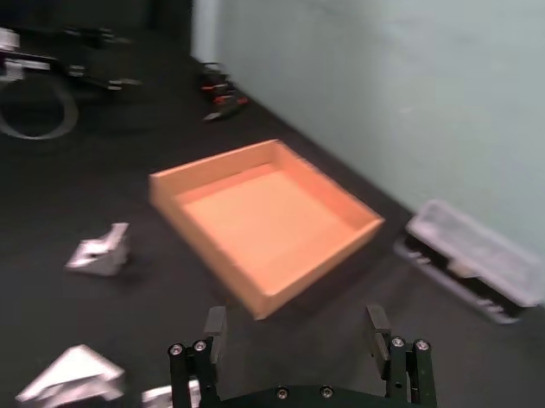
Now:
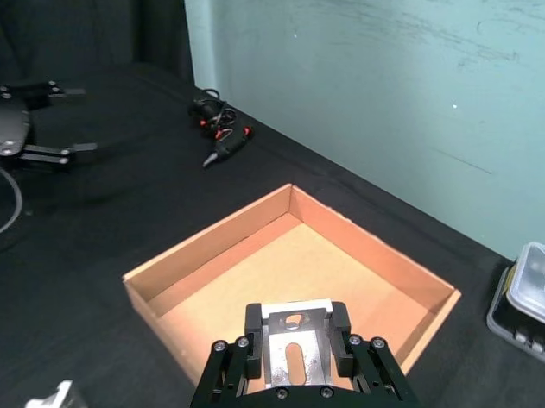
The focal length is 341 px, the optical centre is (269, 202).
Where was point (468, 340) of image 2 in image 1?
[381, 256]
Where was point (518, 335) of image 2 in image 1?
[410, 253]
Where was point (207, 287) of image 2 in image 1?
[208, 198]
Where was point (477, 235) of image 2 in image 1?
hidden
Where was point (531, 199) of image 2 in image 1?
[453, 191]
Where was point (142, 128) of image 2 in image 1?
[157, 84]
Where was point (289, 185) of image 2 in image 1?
[275, 140]
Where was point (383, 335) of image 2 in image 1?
[326, 244]
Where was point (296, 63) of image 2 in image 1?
[288, 55]
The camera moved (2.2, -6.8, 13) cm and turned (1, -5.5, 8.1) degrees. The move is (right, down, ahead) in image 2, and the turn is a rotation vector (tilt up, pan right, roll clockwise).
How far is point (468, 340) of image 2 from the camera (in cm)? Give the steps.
Same point in image 1: (381, 256)
Lens distortion: small
With the camera's turn undone = (381, 256) rotated by (-1, 5.5, -8.1) degrees = (426, 245)
Shift in y = 245 - 340 = -95 px
Pixels from centre = 245 - 202 = 43 px
Depth = (focal length * move down - pixels from centre * move ahead) / shift = (341 * (-6.8) - 43 * 13) / (-95) = (-2318.8 - 559) / (-95) = -2877.8 / (-95) = 30.3 cm
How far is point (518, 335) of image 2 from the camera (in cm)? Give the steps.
Same point in image 1: (410, 253)
Lens distortion: small
With the camera's turn undone = (410, 253) rotated by (-1, 5.5, -8.1) degrees = (457, 238)
Shift in y = 238 - 335 = -97 px
Pixels from centre = 238 - 202 = 36 px
Depth = (focal length * move down - pixels from centre * move ahead) / shift = (341 * (-6.8) - 36 * 13) / (-97) = (-2318.8 - 468) / (-97) = -2786.8 / (-97) = 28.7 cm
